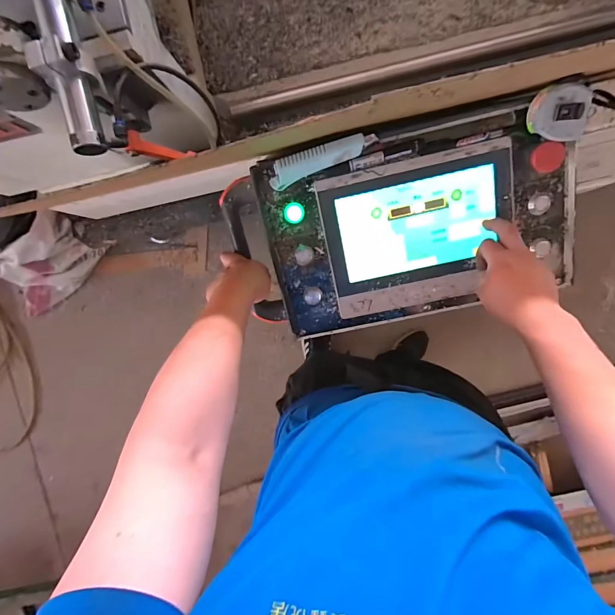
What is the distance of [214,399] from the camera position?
355 mm

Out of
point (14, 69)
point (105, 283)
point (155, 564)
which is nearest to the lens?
point (155, 564)

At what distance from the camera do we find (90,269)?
1.410 metres

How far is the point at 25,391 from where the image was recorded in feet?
5.219

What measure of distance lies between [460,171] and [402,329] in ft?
3.240

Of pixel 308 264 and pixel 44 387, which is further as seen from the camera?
pixel 44 387

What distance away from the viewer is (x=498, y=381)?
129.3 cm

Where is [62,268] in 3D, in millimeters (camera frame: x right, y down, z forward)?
(-915, -145, 1360)

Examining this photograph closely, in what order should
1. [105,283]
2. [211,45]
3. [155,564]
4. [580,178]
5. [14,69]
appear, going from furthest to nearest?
[105,283] > [211,45] > [580,178] > [14,69] > [155,564]

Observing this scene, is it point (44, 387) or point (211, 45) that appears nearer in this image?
point (211, 45)

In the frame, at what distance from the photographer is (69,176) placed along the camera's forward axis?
0.882 meters

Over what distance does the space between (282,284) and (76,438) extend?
1.504 m

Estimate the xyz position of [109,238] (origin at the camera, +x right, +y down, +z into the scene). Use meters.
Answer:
(-0.638, -0.222, 1.174)

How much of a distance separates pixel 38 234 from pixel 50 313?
50.0 centimetres

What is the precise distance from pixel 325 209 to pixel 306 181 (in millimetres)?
48

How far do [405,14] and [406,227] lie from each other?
0.700m

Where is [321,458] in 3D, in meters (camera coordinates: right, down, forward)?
(0.014, 0.151, 0.366)

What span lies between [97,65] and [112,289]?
118.4 cm

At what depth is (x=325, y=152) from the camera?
0.487m

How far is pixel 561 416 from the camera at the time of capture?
0.390 metres

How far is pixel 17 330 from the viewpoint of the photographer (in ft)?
5.023

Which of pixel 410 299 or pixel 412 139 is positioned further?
pixel 410 299

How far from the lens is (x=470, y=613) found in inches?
8.18
